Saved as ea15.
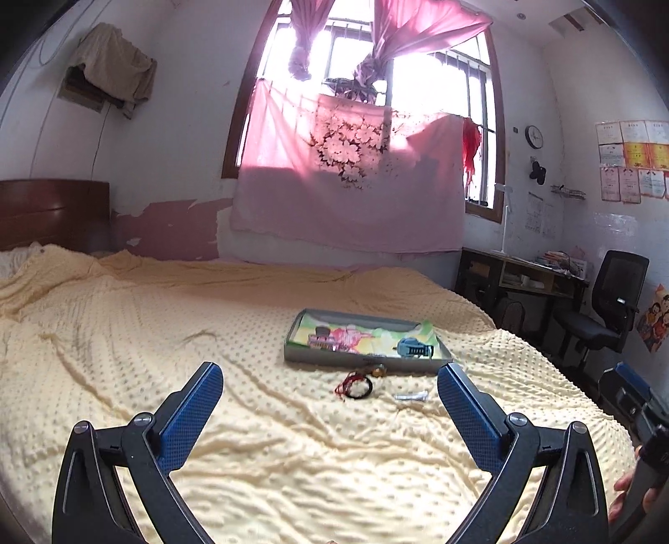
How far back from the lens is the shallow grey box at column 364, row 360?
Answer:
474 millimeters.
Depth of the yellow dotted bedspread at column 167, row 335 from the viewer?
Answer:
495 millimeters.
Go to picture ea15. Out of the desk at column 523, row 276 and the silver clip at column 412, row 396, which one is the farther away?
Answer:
The desk.
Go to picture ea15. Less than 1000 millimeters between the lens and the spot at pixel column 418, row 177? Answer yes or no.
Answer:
No.
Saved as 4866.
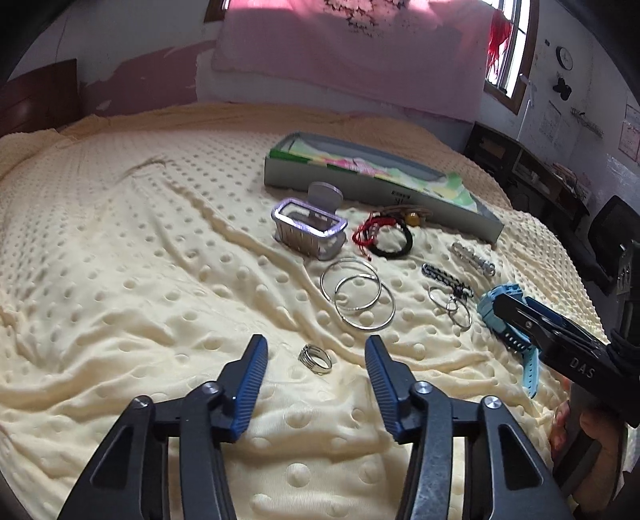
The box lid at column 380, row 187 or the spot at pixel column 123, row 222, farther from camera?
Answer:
The box lid at column 380, row 187.
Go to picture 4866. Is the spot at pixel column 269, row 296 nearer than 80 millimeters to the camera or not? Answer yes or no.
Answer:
No.
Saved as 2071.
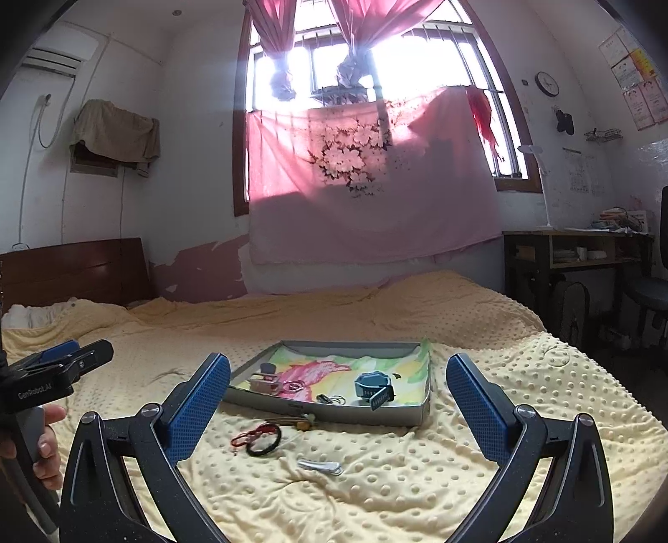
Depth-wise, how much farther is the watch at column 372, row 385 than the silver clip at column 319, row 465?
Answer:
133 millimeters.
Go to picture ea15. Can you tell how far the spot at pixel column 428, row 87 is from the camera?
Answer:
1214 millimeters.
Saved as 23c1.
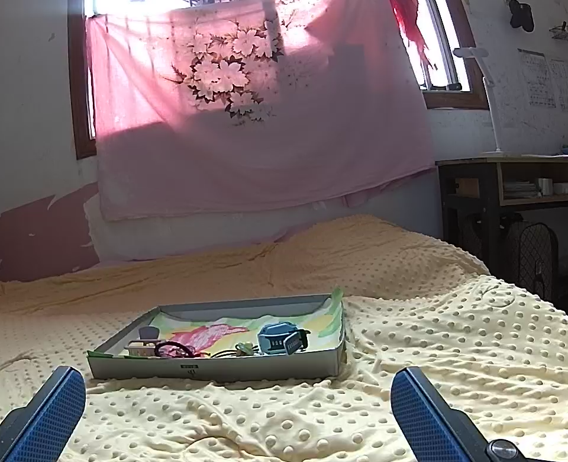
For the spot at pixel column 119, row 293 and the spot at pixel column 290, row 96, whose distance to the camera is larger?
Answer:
The spot at pixel column 290, row 96.
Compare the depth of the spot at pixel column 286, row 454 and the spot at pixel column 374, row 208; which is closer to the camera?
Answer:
The spot at pixel column 286, row 454.
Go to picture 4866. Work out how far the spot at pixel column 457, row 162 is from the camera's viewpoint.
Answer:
632 millimeters.
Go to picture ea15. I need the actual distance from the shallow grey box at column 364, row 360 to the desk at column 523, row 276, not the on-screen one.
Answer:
1275 millimeters.
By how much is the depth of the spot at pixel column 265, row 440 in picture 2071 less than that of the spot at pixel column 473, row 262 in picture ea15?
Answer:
1036 millimeters.
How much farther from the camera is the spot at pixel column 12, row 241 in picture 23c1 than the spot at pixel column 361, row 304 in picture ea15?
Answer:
331 millimeters.
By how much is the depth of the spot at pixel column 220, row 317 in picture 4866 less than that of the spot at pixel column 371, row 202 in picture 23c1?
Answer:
1242 millimeters.
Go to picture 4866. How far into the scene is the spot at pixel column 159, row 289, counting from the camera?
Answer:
131 millimeters.
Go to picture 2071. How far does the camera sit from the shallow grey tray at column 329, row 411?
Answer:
321 millimeters.
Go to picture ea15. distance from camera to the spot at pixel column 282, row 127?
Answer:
1227 millimeters.
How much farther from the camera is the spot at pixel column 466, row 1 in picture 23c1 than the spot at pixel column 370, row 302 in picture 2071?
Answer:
178 millimeters.
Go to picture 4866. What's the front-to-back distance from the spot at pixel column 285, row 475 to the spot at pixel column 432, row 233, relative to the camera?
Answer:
170 millimeters.
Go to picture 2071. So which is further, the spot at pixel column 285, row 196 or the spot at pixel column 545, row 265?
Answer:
The spot at pixel column 285, row 196.
